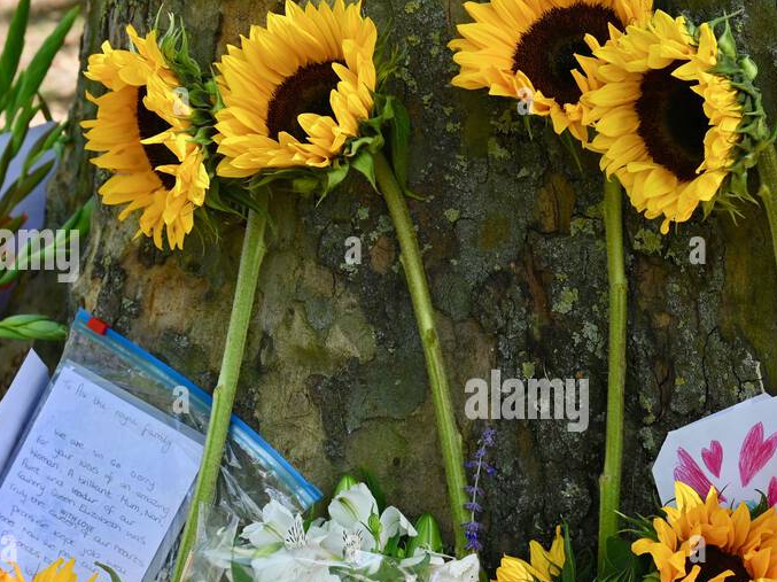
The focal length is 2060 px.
> i need the depth for the white note card located at (90, 486)
Tell me briefly.
The depth of the white note card located at (90, 486) is 4.9 feet.
> Compute the depth of the purple lavender sprig in camera coordinates. Tell me briefly.
The camera sees the purple lavender sprig at a depth of 4.9 feet.
> Find the distance between the green stem located at (222, 396) and the camera. Tell me briefly.
In this image, the depth of the green stem located at (222, 396) is roughly 4.8 feet.
